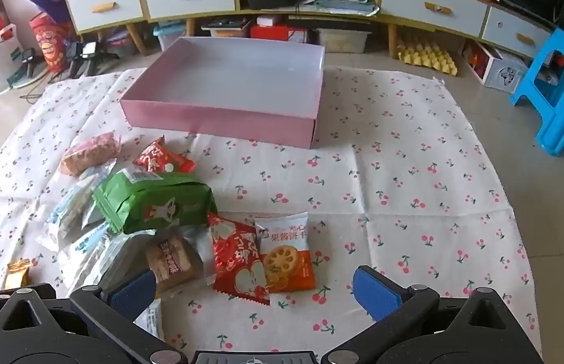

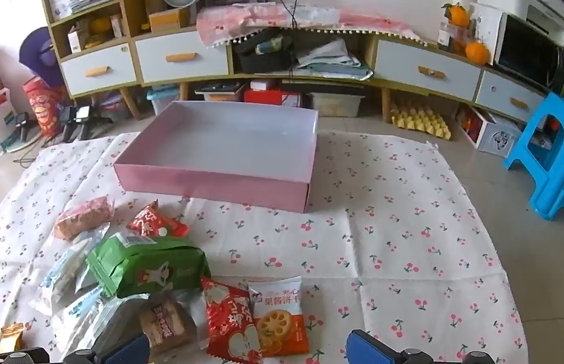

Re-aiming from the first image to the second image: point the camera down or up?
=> up
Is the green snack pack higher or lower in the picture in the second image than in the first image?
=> lower
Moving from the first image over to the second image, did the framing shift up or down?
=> up
